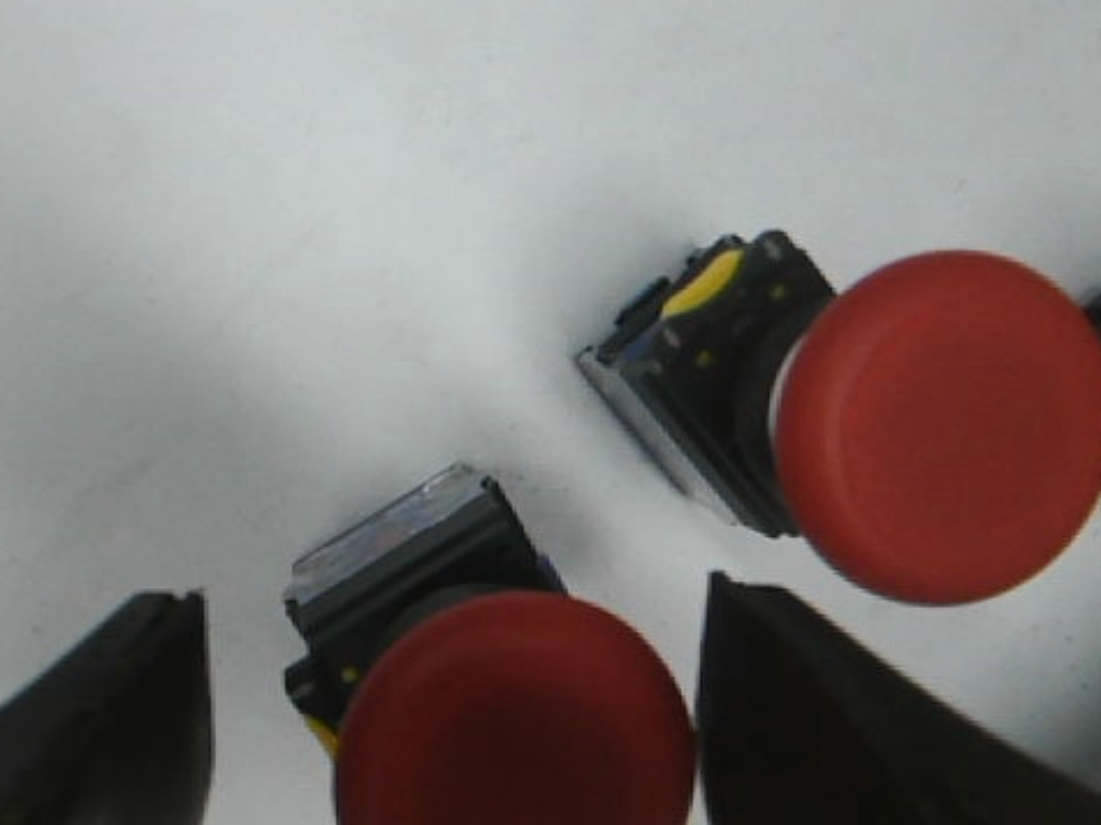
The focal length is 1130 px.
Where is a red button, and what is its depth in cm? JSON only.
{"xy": [520, 754], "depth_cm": 11.6}
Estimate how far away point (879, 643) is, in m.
0.205
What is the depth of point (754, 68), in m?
0.190
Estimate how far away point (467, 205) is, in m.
0.183
